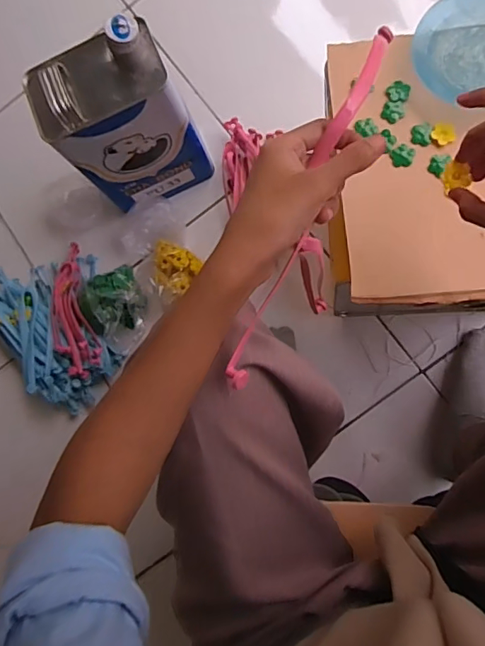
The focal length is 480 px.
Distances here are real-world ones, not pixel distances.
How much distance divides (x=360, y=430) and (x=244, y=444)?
396mm

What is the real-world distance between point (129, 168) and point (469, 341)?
20.93 inches

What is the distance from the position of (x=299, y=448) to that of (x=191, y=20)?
79.2 centimetres

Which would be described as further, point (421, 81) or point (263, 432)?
point (421, 81)

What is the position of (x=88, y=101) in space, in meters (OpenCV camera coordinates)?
(-0.181, -0.261, 0.566)

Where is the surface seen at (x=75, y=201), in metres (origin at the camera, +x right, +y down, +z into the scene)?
(-0.268, -0.196, 0.770)

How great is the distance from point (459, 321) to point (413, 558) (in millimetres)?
374

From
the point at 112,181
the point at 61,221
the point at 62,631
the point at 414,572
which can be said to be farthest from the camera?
the point at 61,221

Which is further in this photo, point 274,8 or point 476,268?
point 274,8

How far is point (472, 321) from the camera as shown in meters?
0.675

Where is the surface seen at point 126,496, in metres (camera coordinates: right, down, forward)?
(-0.074, 0.110, 0.304)

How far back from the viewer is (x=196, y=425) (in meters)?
0.333

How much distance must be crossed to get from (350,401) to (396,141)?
0.368 m

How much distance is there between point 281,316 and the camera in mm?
717

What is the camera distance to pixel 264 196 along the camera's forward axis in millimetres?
283

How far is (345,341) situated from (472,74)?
0.368m

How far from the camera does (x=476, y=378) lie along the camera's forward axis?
2.060 feet

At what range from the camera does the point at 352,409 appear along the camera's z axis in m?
0.696

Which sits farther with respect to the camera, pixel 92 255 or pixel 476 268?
pixel 92 255

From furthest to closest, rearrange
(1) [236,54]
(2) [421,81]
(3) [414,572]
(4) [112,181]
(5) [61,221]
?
1. (1) [236,54]
2. (5) [61,221]
3. (4) [112,181]
4. (2) [421,81]
5. (3) [414,572]

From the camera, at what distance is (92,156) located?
0.616 metres

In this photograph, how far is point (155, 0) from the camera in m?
0.838

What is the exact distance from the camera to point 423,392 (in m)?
0.679
